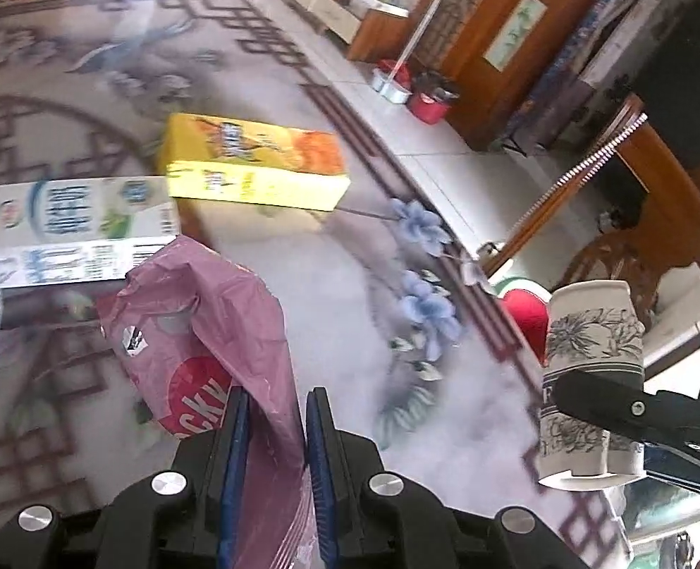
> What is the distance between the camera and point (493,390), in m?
0.320 metres.
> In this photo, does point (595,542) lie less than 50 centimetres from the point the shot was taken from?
Yep.
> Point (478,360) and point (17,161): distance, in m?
0.383 metres.
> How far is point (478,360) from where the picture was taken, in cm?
33.0 centimetres.
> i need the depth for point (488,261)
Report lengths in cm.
81.3 centimetres.
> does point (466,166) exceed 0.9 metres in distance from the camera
Yep.
